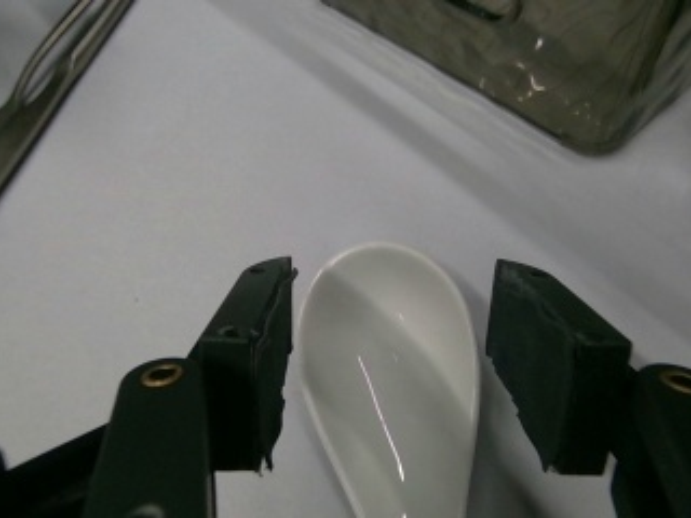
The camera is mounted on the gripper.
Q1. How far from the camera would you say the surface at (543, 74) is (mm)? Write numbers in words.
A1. One hundred thirty-one millimetres

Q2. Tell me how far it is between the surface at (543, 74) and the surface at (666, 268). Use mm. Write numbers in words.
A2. Sixty-one millimetres

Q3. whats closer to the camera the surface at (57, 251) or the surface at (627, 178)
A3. The surface at (627, 178)

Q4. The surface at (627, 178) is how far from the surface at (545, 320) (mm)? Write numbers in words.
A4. Eighty-two millimetres

